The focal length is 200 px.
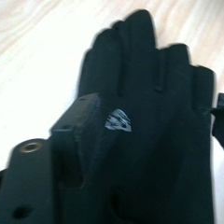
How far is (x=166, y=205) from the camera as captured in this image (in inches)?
5.12

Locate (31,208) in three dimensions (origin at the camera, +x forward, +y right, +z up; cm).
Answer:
(5.3, -2.0, -2.4)

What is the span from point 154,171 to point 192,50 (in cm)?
12.1

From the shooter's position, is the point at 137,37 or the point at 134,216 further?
the point at 137,37

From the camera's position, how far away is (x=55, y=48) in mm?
192

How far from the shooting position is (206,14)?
0.21 meters

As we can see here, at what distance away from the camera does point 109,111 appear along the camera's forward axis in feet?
0.54

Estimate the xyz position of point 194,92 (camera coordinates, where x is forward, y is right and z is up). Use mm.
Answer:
(167, 71, 18)

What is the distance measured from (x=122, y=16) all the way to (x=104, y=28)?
25 millimetres

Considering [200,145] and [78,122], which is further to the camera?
[200,145]

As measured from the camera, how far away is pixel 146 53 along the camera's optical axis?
0.597 feet

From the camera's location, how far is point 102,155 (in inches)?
5.85

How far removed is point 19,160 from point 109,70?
0.12 metres

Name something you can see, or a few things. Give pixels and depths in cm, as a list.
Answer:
- black fabric glove [147,93]: 16.9 cm

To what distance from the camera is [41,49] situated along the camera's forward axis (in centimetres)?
19.2

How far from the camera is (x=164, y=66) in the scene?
0.18 meters

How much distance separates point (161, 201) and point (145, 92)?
8.5 centimetres
